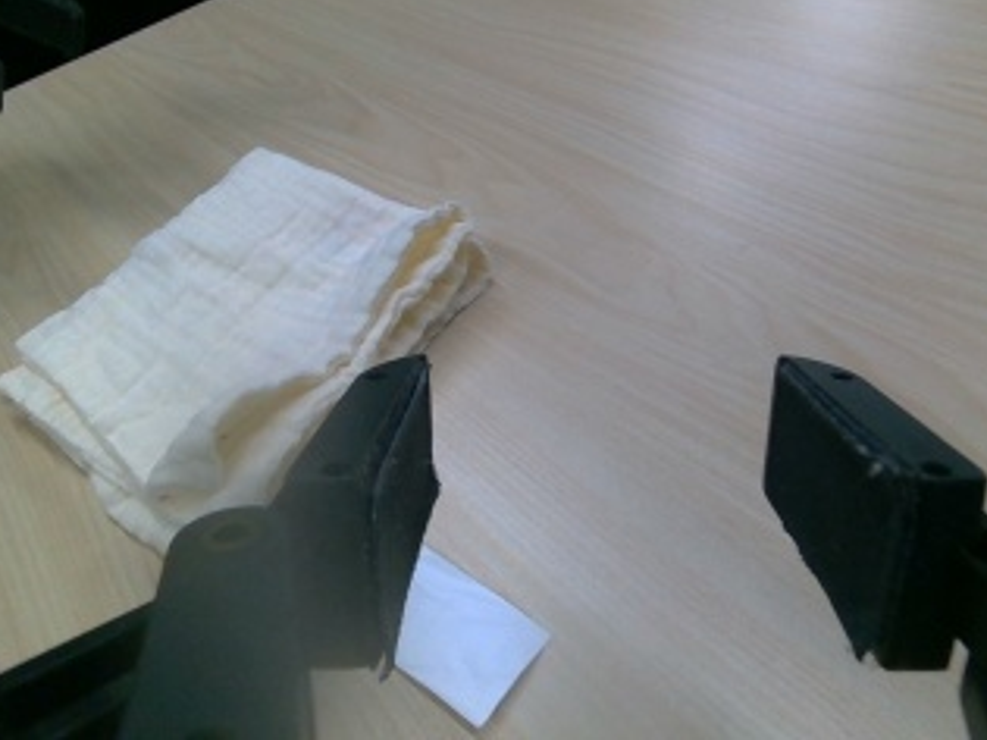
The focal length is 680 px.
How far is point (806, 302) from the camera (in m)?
0.23
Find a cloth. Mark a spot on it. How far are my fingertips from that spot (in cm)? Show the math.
Where the fingertips would meet: pixel (594, 402), depth ≈ 11.2 cm
Cloth: pixel (255, 321), depth ≈ 24.8 cm
Forward = object depth - fingertip depth = 24.8 - 11.2 = 13.6 cm
Right of the fingertips ≈ -11.3 cm
Down from the fingertips ≈ -2.2 cm
Distance = sqrt(forward^2 + right^2 + down^2) = sqrt(13.6^2 + (-11.3)^2 + (-2.2)^2) = 17.8 cm
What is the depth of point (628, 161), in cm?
30.2
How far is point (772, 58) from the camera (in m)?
0.34
